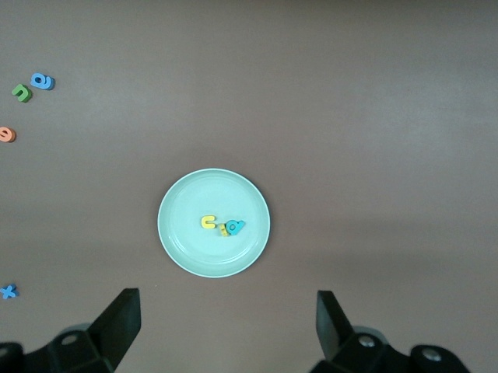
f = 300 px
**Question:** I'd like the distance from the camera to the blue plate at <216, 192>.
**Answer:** Looks like 54.3 centimetres.

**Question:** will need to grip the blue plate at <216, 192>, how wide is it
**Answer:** About 19.8 centimetres, judging by the image.

